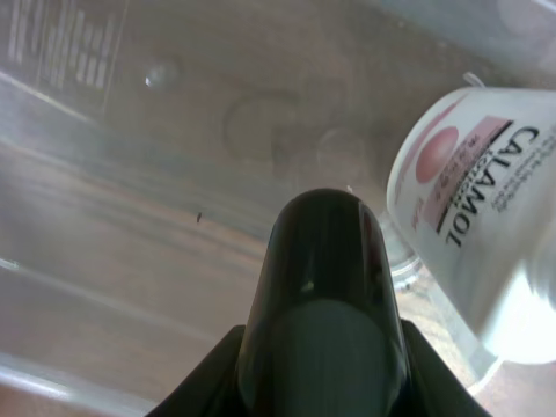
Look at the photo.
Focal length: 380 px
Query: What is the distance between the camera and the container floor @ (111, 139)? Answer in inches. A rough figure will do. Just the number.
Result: 7
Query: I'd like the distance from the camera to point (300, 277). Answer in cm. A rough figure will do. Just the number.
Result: 8
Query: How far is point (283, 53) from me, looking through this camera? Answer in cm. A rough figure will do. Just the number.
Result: 16
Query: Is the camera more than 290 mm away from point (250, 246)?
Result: no
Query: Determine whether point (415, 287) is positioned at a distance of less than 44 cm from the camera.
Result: yes
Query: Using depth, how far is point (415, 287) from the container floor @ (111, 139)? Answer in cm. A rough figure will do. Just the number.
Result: 16
